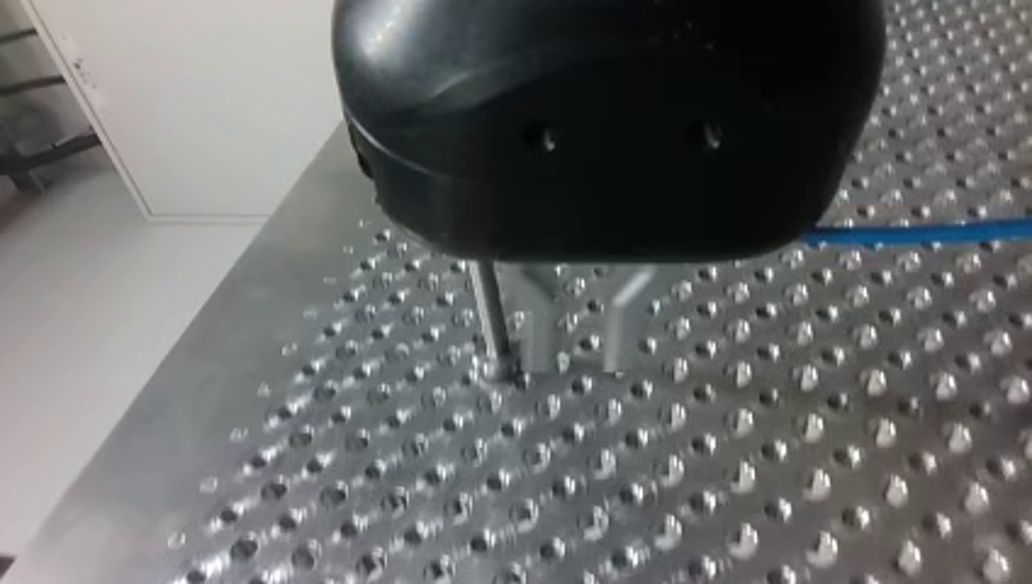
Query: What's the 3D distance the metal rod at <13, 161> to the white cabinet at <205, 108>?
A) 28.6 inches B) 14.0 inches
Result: A
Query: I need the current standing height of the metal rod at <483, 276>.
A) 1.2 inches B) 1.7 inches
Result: B
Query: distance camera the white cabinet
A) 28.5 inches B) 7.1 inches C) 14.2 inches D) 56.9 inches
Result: D
